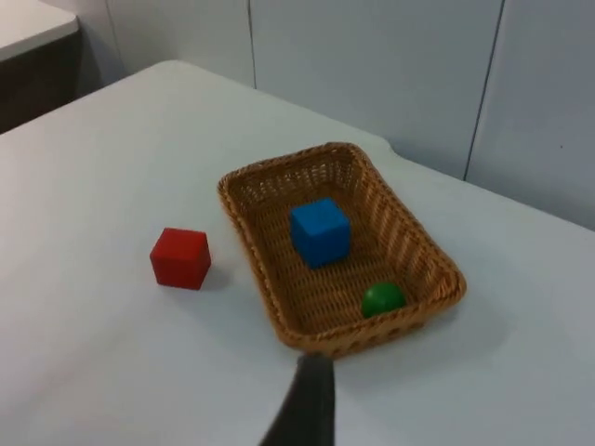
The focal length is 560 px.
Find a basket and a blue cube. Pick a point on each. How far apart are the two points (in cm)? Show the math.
Basket: pixel (261, 269), depth ≈ 56.7 cm
Blue cube: pixel (321, 231), depth ≈ 59.8 cm
Difference across the image ≈ 7.2 cm
Depth difference = 59.8 − 56.7 = 3.1 cm
Total distance = √(difference across the image² + depth difference²) = √(7.2² + 3.1²) = 7.8 cm
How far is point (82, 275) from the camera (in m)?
0.654
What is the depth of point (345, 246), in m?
0.629
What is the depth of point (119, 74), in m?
1.246
